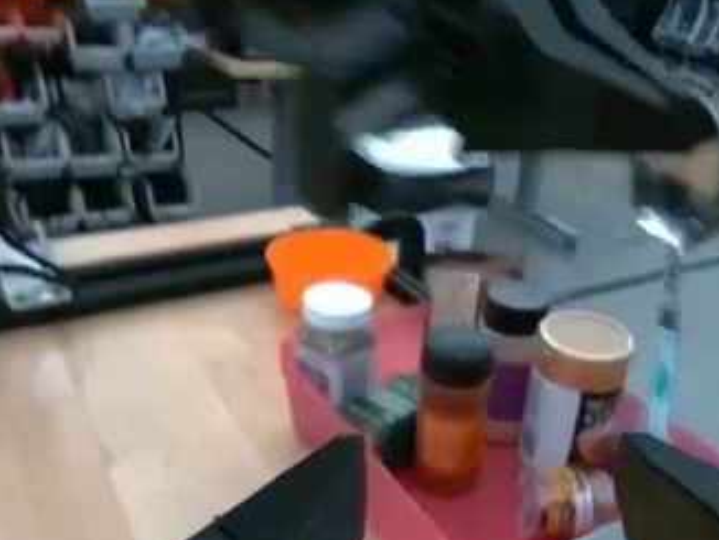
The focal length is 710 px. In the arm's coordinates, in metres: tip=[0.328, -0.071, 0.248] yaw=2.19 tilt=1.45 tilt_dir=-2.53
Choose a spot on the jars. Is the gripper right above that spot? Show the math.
Jars: pixel (462, 400)
Going straight down, the gripper lands: below the picture
Error right in the picture ≈ 0.022 m
Error up in the picture ≈ 0.279 m
Picture right, in the arm's axes = (cos(yaw), sin(yaw)) = (cos(2.19), sin(2.19)) = (-0.580, 0.814)
Picture up, in the arm's axes = (-sin(yaw), cos(yaw)) = (-0.814, -0.580)
Move = error right × picture right + error up × picture up = 0.022 × (-0.580, 0.814) + 0.279 × (-0.814, -0.580) = (-0.240, -0.144) m
Target = tip + move = (0.328, -0.071) + (-0.240, -0.144) = (0.088, -0.215) m
Distance to move = √((-0.240)² + (-0.144)²) = 0.280 m
Lined up (within 0.02 m)? 0.280 ≥ 0.02, so no
